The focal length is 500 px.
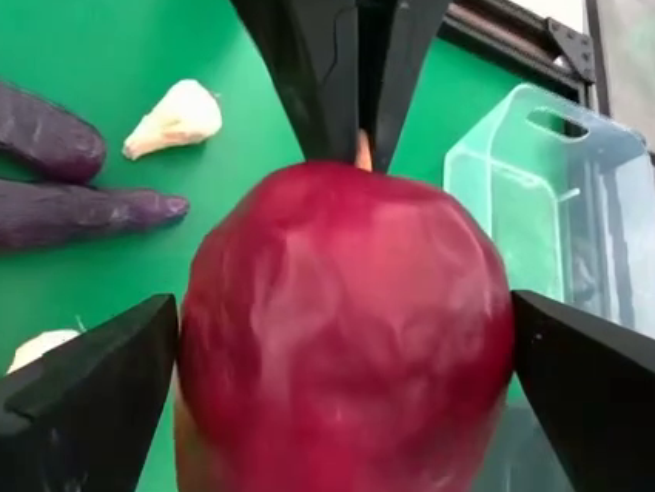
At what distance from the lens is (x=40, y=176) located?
0.881 feet

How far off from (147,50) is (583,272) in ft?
1.298

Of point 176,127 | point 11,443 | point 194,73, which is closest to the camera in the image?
point 11,443

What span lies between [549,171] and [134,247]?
0.374m

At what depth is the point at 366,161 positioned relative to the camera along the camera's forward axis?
0.143 m

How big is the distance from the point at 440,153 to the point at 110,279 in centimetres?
30.0

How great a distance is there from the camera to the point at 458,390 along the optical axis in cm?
9.0

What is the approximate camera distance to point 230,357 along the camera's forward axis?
88mm

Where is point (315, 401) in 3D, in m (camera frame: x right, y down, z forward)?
(-0.002, 0.026, 0.083)

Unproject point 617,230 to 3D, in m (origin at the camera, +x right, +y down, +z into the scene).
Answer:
(0.240, -0.013, 0.436)

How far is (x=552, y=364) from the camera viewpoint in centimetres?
8.9

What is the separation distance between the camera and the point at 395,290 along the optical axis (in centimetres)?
8.7

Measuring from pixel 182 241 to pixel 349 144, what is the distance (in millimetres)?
211

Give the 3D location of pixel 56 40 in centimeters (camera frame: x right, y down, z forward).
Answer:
(-18.6, -14.1, 32.3)

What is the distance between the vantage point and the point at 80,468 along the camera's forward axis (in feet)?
0.223

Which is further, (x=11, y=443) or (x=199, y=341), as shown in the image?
(x=199, y=341)

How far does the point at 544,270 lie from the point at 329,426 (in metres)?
0.415

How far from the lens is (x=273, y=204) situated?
97 millimetres

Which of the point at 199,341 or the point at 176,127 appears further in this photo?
the point at 176,127

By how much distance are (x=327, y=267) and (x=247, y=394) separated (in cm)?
2.6

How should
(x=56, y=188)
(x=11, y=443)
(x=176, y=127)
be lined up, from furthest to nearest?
1. (x=176, y=127)
2. (x=56, y=188)
3. (x=11, y=443)

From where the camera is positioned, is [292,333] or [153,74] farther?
[153,74]

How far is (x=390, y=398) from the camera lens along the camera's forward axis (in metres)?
0.086
